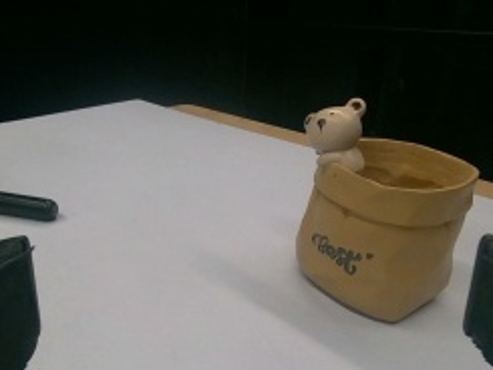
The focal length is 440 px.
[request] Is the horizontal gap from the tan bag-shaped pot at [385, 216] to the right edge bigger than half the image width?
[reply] no
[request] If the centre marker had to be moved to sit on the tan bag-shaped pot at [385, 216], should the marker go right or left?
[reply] right
